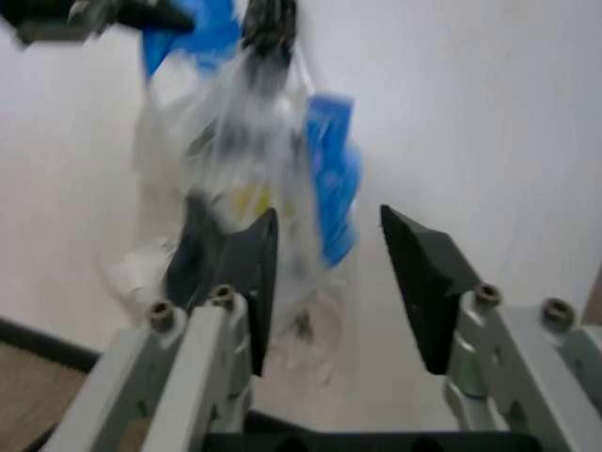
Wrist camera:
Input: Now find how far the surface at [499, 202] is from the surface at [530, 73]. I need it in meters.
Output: 0.131 m
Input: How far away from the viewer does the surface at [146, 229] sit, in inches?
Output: 19.3 in
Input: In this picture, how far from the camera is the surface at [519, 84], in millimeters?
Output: 401 mm
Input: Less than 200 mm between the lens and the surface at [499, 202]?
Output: no
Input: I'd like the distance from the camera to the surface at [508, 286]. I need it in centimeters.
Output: 46.2 cm
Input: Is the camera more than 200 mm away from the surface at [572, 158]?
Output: yes
